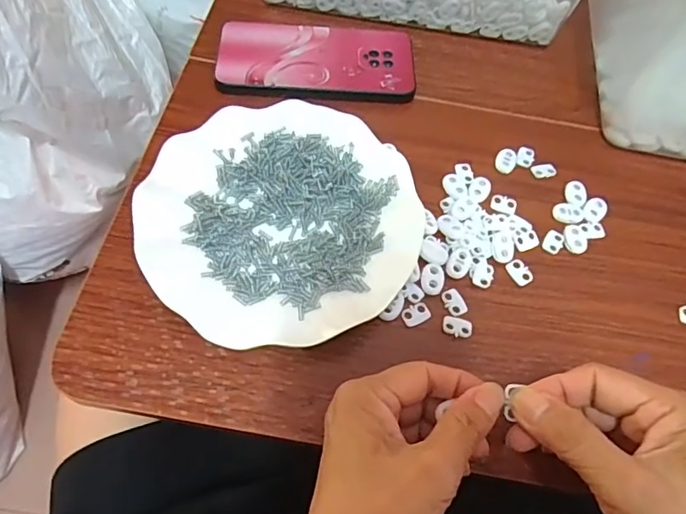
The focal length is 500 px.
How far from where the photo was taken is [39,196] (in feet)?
2.106

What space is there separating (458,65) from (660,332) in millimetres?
275

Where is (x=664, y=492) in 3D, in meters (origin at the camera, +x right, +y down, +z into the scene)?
(0.133, 0.098, 0.210)

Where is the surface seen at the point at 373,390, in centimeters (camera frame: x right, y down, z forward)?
(1.5, 6.5, 24.4)

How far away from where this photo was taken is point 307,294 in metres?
0.321

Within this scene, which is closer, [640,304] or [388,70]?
[640,304]

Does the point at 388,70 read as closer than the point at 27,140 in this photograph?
Yes

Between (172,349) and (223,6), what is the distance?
32.6 cm

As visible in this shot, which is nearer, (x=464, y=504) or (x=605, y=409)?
(x=605, y=409)

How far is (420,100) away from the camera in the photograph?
16.83 inches

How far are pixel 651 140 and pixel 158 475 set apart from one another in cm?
45.9

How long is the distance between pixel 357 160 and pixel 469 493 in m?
0.268

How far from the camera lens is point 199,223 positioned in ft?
1.115

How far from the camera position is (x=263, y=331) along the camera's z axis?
302mm

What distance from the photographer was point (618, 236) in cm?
37.6

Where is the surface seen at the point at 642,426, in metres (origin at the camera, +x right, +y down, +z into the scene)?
(0.141, 0.079, 0.236)

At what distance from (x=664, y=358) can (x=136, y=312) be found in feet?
1.125

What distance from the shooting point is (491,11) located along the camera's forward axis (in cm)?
44.4

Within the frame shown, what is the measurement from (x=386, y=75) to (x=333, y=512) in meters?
0.335

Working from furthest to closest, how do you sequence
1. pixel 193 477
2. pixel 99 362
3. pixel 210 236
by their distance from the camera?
1. pixel 193 477
2. pixel 210 236
3. pixel 99 362

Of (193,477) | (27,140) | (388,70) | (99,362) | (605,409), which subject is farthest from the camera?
(27,140)

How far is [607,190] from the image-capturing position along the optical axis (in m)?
0.398

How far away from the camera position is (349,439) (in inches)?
8.96
